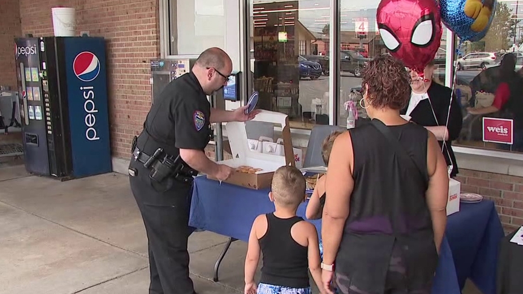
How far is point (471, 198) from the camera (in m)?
3.168
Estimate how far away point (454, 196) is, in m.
2.865
